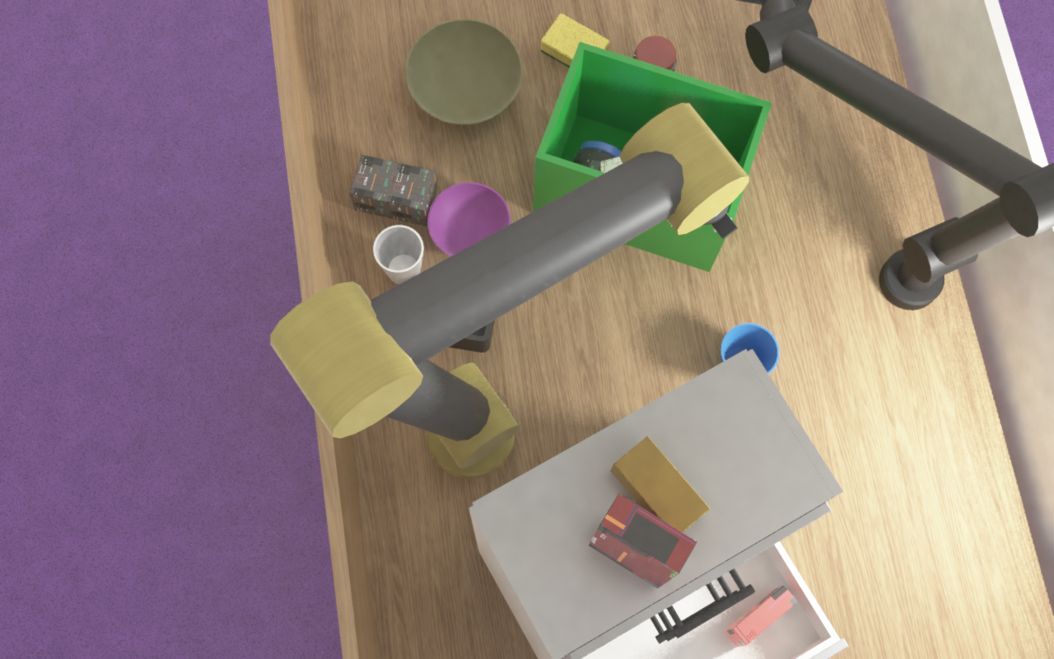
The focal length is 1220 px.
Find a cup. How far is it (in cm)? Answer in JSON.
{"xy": [399, 253], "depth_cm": 194.2}
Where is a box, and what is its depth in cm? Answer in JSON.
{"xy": [760, 616], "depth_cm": 162.6}
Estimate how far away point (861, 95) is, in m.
1.65
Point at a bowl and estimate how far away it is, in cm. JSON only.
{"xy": [466, 216], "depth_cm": 196.8}
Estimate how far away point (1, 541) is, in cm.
269.8
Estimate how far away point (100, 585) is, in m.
2.67
